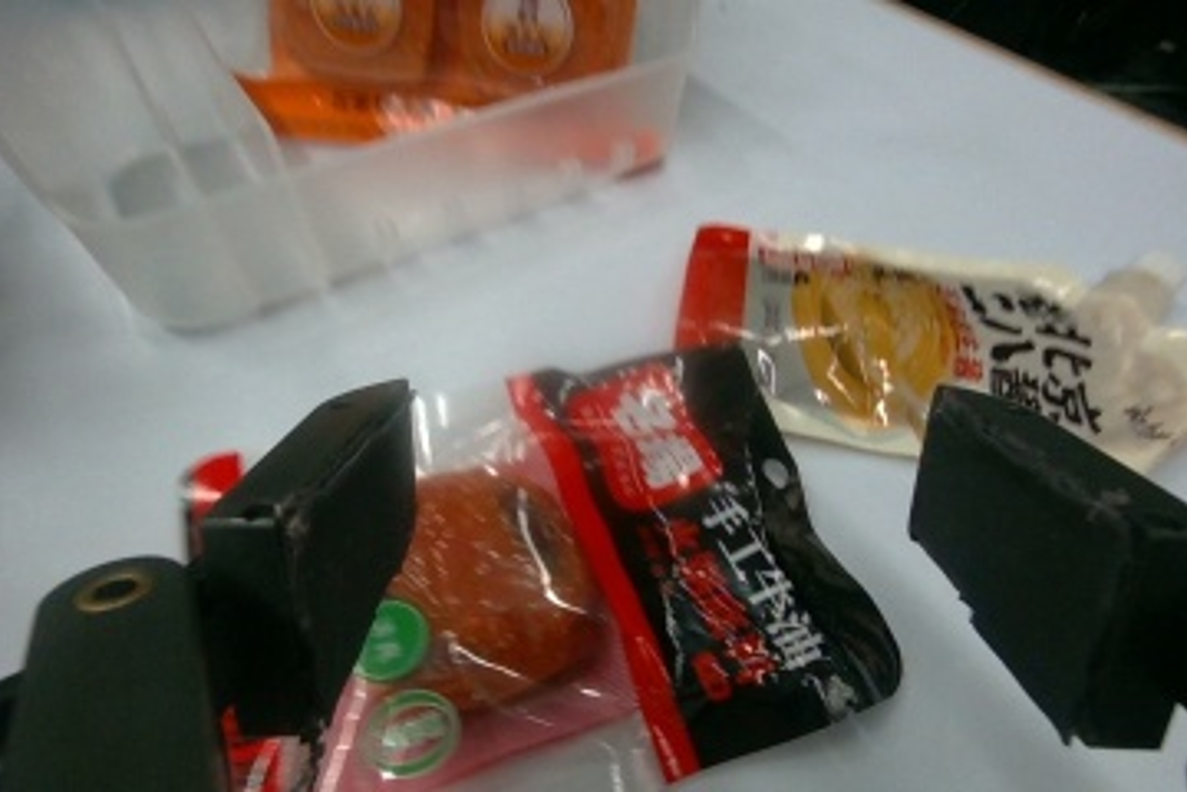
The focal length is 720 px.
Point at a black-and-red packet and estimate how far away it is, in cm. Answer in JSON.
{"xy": [710, 529], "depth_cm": 17.9}
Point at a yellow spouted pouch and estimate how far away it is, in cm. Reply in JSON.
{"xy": [951, 354], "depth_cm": 21.3}
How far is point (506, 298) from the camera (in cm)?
25.3
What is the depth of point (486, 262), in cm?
26.5
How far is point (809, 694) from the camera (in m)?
0.154
